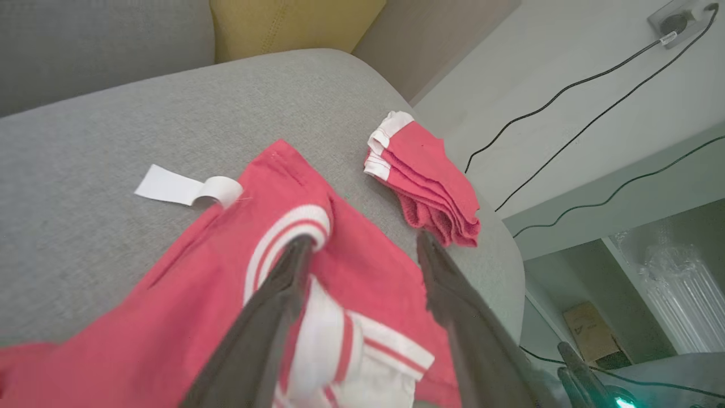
Given the surface at (94, 34) and the surface at (186, 330), the farther one from the lens is the surface at (94, 34).
In the comparison between the surface at (472, 264) and the surface at (578, 183), the closer to the camera is the surface at (472, 264).
Of the surface at (477, 353) and the surface at (260, 68), the more remote from the camera is the surface at (260, 68).
The surface at (208, 255) appears at a camera distance of 15.2 cm.
A string stretched from the surface at (208, 255) to the surface at (477, 353) would measure 14.4 cm.
